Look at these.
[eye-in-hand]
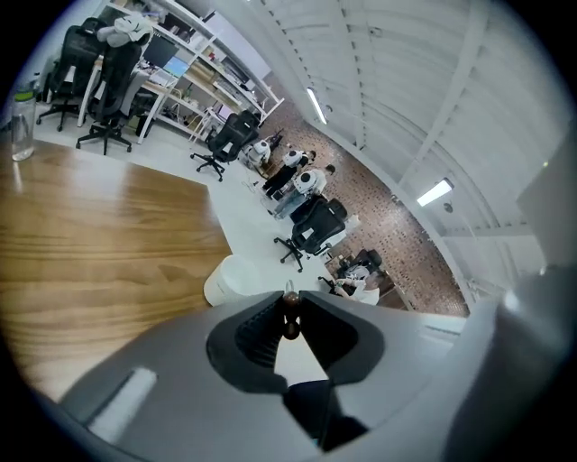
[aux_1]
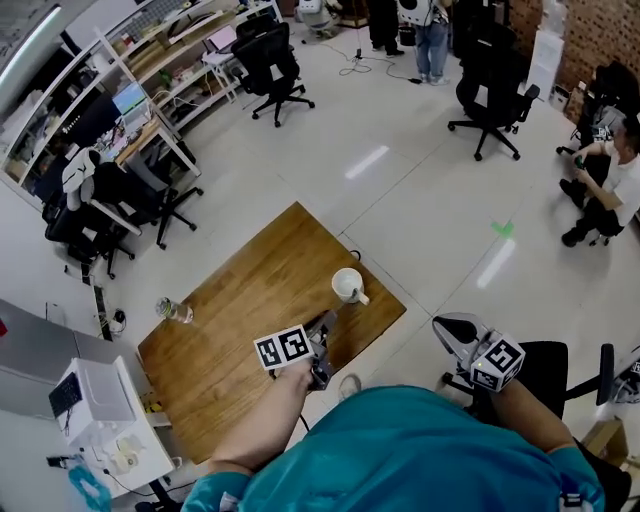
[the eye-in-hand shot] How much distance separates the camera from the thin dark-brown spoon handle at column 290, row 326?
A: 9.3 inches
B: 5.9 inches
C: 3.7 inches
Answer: C
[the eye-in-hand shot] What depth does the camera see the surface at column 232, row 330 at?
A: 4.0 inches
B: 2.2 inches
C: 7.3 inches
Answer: B
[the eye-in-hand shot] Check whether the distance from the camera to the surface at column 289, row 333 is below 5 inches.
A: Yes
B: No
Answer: A
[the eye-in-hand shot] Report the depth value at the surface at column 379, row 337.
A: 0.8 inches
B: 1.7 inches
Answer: B
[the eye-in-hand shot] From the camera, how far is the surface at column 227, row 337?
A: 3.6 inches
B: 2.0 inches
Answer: B
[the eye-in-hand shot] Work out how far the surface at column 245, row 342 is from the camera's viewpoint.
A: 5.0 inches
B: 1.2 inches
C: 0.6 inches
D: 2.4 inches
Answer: D
